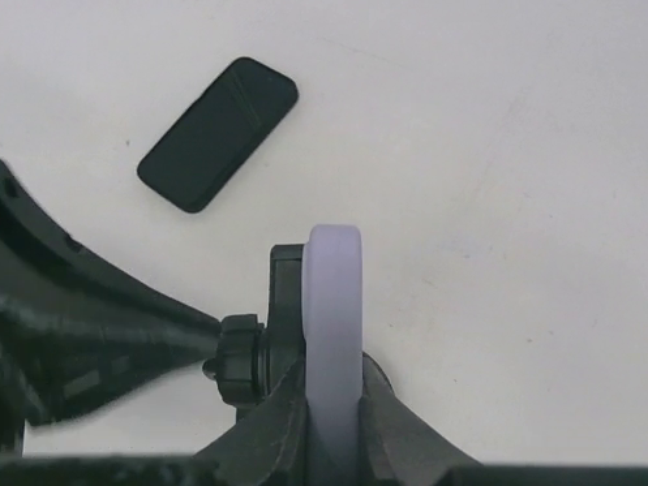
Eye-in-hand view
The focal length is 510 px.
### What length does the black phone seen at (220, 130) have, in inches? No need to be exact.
My estimate is 6 in.

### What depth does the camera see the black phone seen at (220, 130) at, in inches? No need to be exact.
17 in, roughly.

